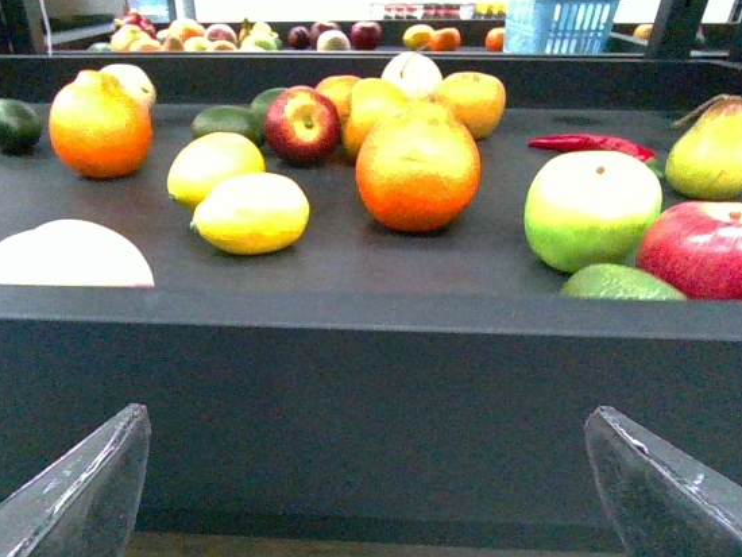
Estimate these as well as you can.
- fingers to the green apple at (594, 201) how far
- 27.9 centimetres
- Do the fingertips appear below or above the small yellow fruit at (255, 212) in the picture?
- below
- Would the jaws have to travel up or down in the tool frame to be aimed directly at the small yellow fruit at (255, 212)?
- down
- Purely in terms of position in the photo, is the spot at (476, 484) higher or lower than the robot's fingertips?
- lower
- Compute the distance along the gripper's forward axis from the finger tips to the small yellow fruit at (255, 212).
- 27.2 centimetres
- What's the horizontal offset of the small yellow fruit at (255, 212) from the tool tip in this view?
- left 5.2 centimetres
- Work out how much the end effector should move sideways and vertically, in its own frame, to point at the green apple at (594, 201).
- right 15.4 centimetres, down 3.5 centimetres
